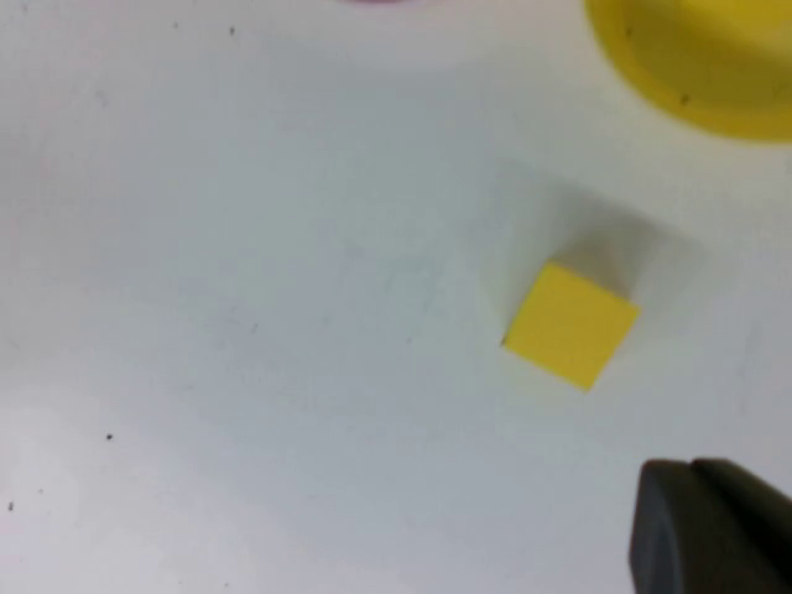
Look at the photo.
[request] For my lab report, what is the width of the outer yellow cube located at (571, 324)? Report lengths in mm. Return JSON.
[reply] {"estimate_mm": 34}
